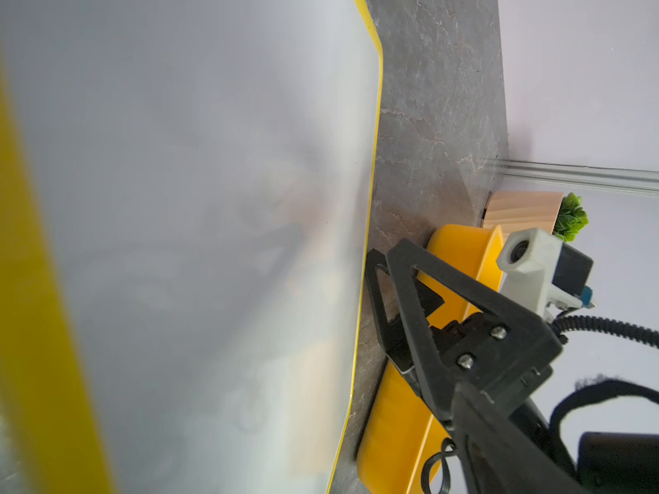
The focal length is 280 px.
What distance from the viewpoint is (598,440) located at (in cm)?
13.8

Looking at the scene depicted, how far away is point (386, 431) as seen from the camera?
0.315 m

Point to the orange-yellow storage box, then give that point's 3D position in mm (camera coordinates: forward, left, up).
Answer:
(460, 243), at (315, -150, 4)

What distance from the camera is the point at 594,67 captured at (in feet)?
1.316

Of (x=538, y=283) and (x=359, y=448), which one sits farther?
(x=359, y=448)

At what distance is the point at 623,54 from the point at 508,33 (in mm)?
153

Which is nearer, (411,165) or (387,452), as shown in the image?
(411,165)

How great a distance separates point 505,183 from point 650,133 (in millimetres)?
253

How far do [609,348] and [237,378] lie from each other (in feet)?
2.548

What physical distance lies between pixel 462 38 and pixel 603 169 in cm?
56.0

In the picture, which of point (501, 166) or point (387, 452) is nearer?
point (387, 452)

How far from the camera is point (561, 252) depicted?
0.517ft

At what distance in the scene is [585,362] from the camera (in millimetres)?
596

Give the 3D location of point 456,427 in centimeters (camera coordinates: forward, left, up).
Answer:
(9.2, -4.2, -5.6)

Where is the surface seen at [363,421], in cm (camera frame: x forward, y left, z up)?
(34.0, -4.2, -19.9)

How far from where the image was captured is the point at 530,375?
0.109 metres

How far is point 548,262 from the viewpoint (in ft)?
0.523

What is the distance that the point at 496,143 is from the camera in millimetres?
528
